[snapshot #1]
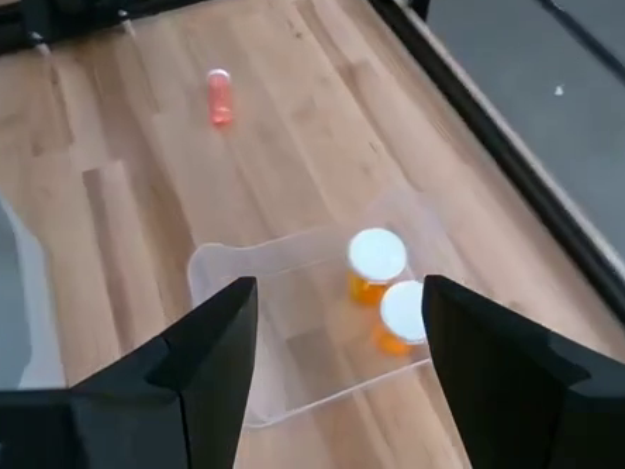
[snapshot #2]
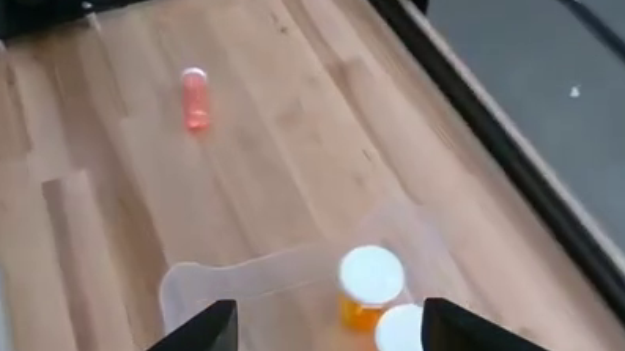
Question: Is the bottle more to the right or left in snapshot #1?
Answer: left

